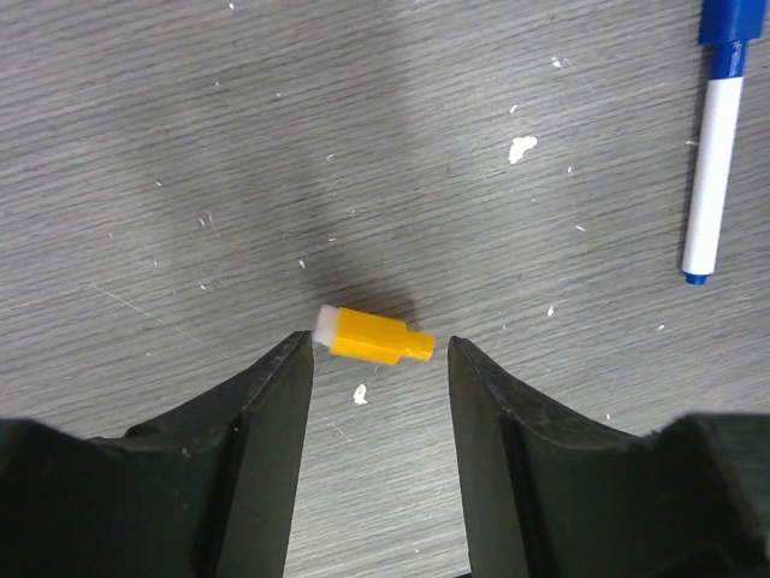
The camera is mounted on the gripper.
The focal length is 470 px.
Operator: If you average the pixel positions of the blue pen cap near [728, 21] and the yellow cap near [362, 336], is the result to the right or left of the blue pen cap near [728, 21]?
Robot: left
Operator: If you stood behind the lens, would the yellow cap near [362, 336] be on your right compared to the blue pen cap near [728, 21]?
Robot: no
